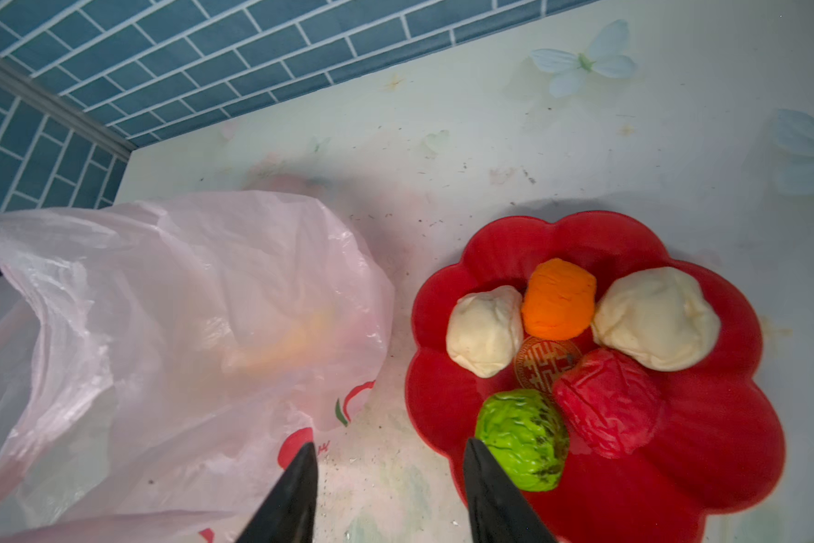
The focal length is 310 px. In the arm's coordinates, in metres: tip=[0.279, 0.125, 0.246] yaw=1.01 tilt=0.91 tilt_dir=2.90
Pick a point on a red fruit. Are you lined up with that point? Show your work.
Red fruit: pixel (608, 397)
Going straight down, the gripper lands at: (474, 425)
Offset right in the image: about 0.099 m
Offset up in the image: about 0.019 m
Image right, in the arm's axes = (cos(yaw), sin(yaw)) = (cos(1.01), sin(1.01)) = (0.532, 0.847)
Image up, in the arm's axes = (-sin(yaw), cos(yaw)) = (-0.847, 0.532)
Move = offset right * image right + offset up * image up = 0.099 * (0.532, 0.847) + 0.019 * (-0.847, 0.532) = (0.037, 0.094) m
Goal = tip + move = (0.279, 0.125) + (0.037, 0.094) = (0.316, 0.219) m
Length of the move = sqrt(0.037^2 + 0.094^2) = 0.101 m
Lined up (within 0.02 m)? 0.101 >= 0.02, so no
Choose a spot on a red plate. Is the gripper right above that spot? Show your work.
Red plate: pixel (710, 465)
Going straight down, the gripper lands at: (474, 425)
Offset right in the image: about 0.157 m
Offset up in the image: about -0.022 m
Image right, in the arm's axes = (cos(yaw), sin(yaw)) = (cos(1.01), sin(1.01)) = (0.532, 0.847)
Image up, in the arm's axes = (-sin(yaw), cos(yaw)) = (-0.847, 0.532)
Move = offset right * image right + offset up * image up = 0.157 * (0.532, 0.847) + (-0.022) * (-0.847, 0.532) = (0.102, 0.121) m
Goal = tip + move = (0.279, 0.125) + (0.102, 0.121) = (0.381, 0.246) m
Length of the move = sqrt(0.102^2 + 0.121^2) = 0.158 m
Lined up (within 0.02 m)? 0.158 >= 0.02, so no
